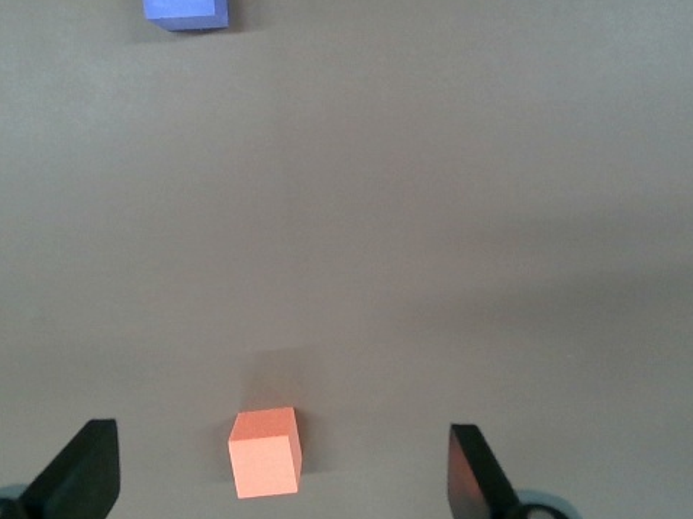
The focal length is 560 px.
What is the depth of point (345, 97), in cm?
53.5
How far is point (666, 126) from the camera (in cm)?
53.7
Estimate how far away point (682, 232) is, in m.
0.556
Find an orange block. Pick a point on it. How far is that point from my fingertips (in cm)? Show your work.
Where the fingertips would meet: pixel (288, 434), depth ≈ 16.4 cm
Orange block: pixel (263, 451), depth ≈ 54.5 cm
Ahead = object depth − fingertip depth = 54.5 − 16.4 = 38.1 cm
Right of the fingertips ≈ -5.0 cm
Down from the fingertips ≈ 15.6 cm
Total distance = √(ahead² + right² + down²) = √(38.1² + (-5.0)² + 15.6²) = 41.5 cm
